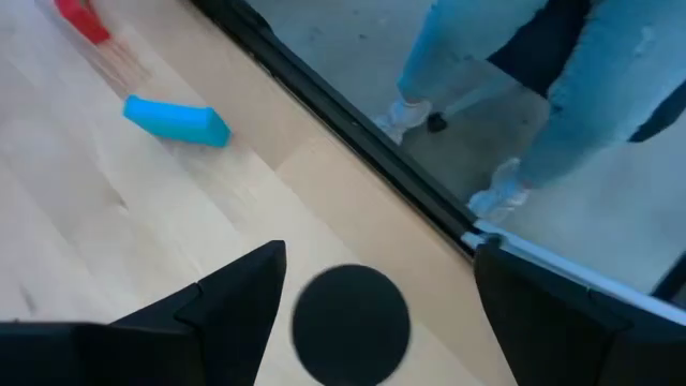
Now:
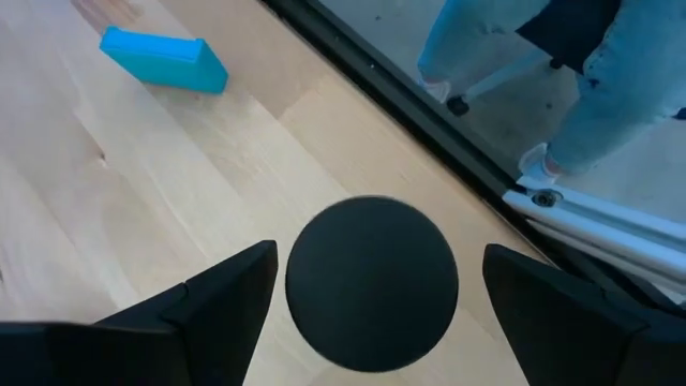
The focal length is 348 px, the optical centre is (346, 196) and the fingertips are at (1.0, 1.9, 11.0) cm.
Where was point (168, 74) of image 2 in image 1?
[180, 134]
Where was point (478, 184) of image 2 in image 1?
[443, 226]
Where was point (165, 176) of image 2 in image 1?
[177, 220]
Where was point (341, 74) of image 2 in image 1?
[327, 128]
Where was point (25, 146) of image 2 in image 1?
[51, 193]
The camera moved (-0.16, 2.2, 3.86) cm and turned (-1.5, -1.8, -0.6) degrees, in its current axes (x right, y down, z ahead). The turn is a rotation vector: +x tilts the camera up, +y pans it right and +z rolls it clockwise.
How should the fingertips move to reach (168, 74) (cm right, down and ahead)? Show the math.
In image 1: (180, 134)
Lens distortion: small
Corrected for the turn = (180, 134) rotated by (1.5, 1.8, 0.6) degrees = (193, 124)
Parallax in y = 124 − 74 = 50 px
Pixels from centre = 124 − 196 = -72 px
Depth = (focal length × move down − pixels from centre × move ahead) ÷ parallax = (348 × 2.2 − (-72) × 3.86) ÷ 50 = (765.6 − (-277.92)) ÷ 50 = 1043.52 ÷ 50 = 20.9 cm
Right of the camera = (x − centre x) × depth ÷ focal length = (168 − 346) × 20.9 ÷ 348 = -10.7 cm
Down from the camera = (y − centre y) × depth ÷ focal length = (74 − 196) × 20.9 ÷ 348 = -7.3 cm
Offset = (right, down, depth) − fingertips = (-10.7, -7.3, 20.9) − (1.0, 1.9, 11.0) = (-11.7, -9.2, 9.9) cm
Between the fingers? no
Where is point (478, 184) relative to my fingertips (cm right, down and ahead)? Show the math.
In image 1: (443, 226)
Lens distortion: small
Corrected for the turn = (443, 226) rotated by (1.5, 1.8, 0.6) degrees = (454, 218)
Parallax in y = 218 − 184 = 34 px
Pixels from centre = 218 − 196 = 22 px
Depth = (focal length × move down − pixels from centre × move ahead) ÷ parallax = (348 × 2.2 − 22 × 3.86) ÷ 34 = (765.6 − 84.92) ÷ 34 = 680.68 ÷ 34 = 20.0 cm
Right of the camera = (x − centre x) × depth ÷ focal length = (478 − 346) × 20.0 ÷ 348 = 7.6 cm
Down from the camera = (y − centre y) × depth ÷ focal length = (184 − 196) × 20.0 ÷ 348 = -0.7 cm
Offset = (right, down, depth) − fingertips = (7.6, -0.7, 20.0) − (1.0, 1.9, 11.0) = (6.6, -2.6, 9.0) cm
Between the fingers? no
